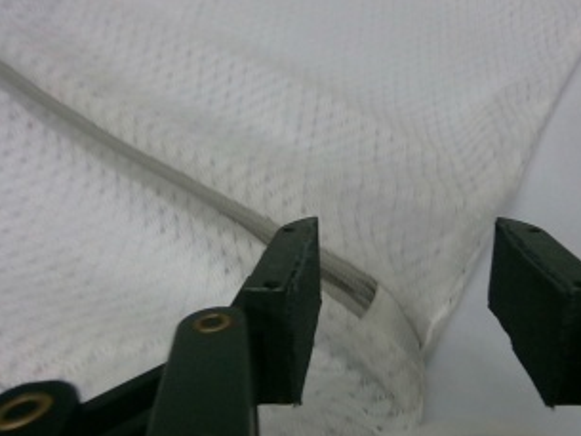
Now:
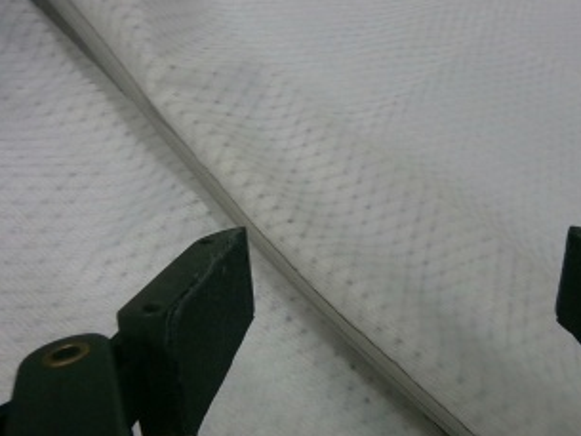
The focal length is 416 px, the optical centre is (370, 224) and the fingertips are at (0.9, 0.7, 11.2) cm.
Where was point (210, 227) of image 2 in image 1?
[19, 112]
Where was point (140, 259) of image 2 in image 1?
out of view
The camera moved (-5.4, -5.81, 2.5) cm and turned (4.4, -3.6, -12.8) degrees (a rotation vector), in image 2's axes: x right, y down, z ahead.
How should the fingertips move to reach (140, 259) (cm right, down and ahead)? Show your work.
Same point in image 1: out of view, so can't triangulate
Depth ≈ 14.2 cm
Right of the camera = (x − centre x) × depth ÷ focal length = (140 − 370) × 14.2 ÷ 416 = -7.9 cm
Down from the camera = (y − centre y) × depth ÷ focal length = (259 − 224) × 14.2 ÷ 416 = 1.2 cm
Offset = (right, down, depth) − fingertips = (-7.9, 1.2, 14.2) − (0.9, 0.7, 11.2) = (-8.8, 0.5, 3.0) cm
Between the fingers? no
